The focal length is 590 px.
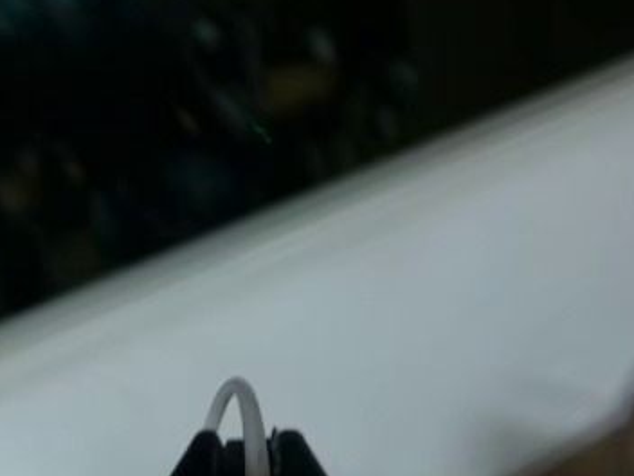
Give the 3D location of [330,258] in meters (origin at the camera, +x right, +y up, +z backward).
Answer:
(0.009, -0.016, -0.463)

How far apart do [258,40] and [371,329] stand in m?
1.21

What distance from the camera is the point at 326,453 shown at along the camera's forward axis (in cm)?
52.8

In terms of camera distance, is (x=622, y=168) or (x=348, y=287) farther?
(x=622, y=168)

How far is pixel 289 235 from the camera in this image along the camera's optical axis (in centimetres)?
44.5

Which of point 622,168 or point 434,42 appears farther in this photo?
point 434,42

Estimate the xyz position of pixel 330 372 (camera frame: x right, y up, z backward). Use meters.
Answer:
(0.010, -0.114, -0.499)

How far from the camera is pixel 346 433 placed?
531 millimetres

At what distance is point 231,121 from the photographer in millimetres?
1566

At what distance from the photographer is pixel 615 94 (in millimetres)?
573

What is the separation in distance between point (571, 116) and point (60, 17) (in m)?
1.26

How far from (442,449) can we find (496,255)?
207 mm

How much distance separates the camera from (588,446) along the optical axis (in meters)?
0.69

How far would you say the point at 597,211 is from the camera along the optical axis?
591 millimetres

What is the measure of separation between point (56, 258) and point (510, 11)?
1.40 metres

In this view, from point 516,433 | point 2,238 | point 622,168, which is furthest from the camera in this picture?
point 2,238

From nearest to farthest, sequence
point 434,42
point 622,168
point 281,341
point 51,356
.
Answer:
point 51,356
point 281,341
point 622,168
point 434,42

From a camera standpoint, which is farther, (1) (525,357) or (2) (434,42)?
(2) (434,42)

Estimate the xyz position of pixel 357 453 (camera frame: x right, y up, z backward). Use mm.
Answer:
(36, -201, -546)

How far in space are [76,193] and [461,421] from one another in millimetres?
1201

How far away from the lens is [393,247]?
0.49m

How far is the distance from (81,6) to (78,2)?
11 millimetres

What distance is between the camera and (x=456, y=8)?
65.36 inches
